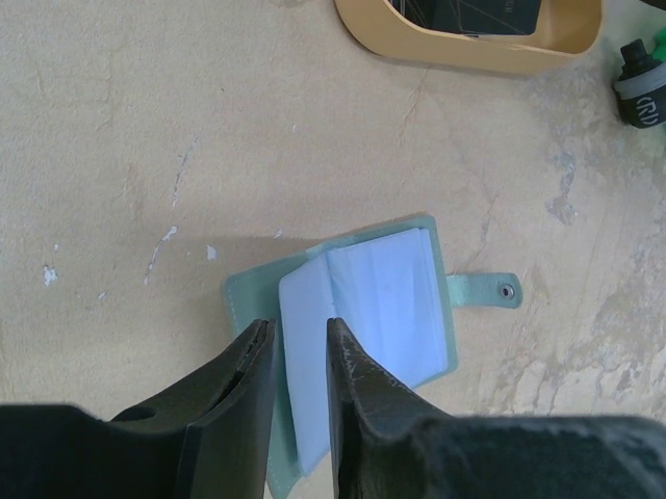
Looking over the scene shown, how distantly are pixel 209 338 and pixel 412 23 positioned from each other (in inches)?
7.46

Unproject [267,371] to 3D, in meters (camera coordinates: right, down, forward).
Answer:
(-0.017, 0.033, 0.119)

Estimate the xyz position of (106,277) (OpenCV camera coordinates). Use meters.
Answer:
(-0.103, 0.013, 0.201)

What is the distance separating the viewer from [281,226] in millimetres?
241

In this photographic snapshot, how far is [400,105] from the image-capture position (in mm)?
277

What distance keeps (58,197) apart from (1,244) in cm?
3.0

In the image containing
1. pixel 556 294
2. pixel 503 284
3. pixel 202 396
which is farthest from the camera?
pixel 556 294

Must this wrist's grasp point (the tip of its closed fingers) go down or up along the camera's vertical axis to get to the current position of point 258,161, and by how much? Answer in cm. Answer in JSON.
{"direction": "up", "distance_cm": 7.3}

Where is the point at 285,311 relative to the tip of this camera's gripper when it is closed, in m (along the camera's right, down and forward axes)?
(-0.013, 0.004, 0.072)

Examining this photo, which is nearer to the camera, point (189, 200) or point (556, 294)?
point (189, 200)

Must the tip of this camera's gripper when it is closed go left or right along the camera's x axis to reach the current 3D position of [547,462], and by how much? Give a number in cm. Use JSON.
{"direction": "right", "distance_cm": 2.6}

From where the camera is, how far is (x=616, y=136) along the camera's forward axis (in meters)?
0.38

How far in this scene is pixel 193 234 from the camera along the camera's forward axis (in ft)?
0.72

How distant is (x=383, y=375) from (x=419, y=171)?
0.21 metres

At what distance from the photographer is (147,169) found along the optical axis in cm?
20.9

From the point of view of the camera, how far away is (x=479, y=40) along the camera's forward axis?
0.25 meters

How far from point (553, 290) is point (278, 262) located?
8.86 inches

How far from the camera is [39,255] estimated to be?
0.619ft

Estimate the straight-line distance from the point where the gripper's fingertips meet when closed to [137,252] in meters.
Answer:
0.10

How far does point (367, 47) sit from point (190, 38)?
99 mm

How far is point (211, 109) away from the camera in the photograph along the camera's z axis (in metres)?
0.22

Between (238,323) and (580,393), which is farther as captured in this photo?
(580,393)

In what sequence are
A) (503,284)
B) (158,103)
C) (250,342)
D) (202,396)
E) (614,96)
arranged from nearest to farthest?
(202,396) < (250,342) < (158,103) < (503,284) < (614,96)

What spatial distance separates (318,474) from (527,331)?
18.3 cm

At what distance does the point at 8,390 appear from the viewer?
0.18m

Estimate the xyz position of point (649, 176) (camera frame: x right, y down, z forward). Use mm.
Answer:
(285, -66, 405)

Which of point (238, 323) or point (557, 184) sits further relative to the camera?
point (557, 184)
